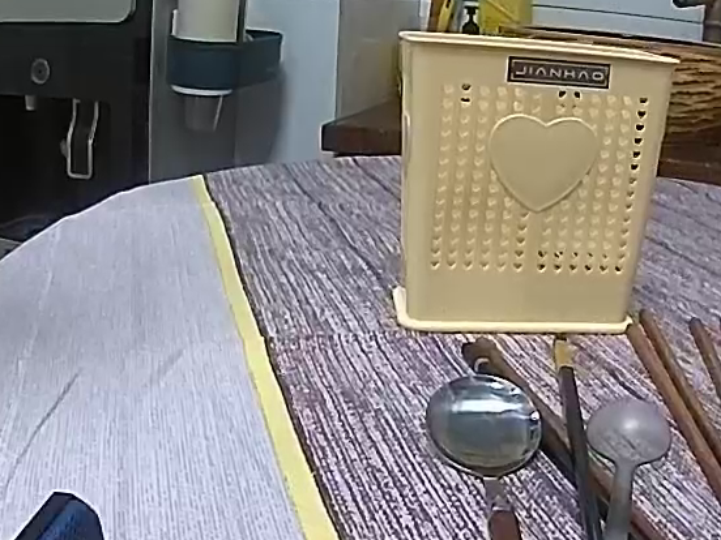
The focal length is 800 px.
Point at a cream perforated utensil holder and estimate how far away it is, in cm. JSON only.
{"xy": [533, 144], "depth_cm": 39.5}
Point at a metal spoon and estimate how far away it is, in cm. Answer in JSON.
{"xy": [627, 432], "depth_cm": 31.1}
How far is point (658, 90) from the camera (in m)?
0.392
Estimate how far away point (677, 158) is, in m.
0.972
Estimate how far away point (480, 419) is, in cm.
30.4
